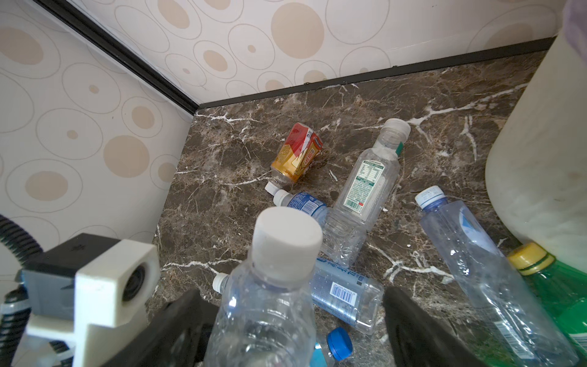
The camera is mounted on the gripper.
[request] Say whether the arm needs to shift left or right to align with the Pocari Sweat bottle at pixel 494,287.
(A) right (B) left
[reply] A
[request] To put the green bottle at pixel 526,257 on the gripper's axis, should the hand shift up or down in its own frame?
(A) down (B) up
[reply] A
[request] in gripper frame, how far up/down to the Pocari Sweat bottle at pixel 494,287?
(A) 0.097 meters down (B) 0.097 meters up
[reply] A
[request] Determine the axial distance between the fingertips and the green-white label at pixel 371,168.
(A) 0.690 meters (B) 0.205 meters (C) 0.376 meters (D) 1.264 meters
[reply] B
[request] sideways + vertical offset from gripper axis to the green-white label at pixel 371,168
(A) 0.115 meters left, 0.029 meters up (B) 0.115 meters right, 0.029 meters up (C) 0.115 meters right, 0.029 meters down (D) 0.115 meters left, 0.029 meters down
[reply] C
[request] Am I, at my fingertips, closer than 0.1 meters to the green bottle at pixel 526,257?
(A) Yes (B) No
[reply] B
